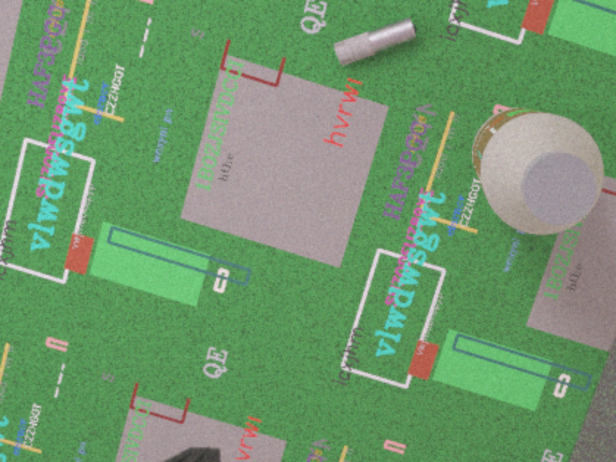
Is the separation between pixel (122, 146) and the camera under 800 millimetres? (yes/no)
Yes

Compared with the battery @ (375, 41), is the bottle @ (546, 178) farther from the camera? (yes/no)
No

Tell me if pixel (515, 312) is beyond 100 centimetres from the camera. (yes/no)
No

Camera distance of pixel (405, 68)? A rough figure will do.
Around 47 centimetres

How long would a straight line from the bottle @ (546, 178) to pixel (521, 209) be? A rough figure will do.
Around 4 centimetres

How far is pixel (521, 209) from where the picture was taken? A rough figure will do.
Around 33 centimetres

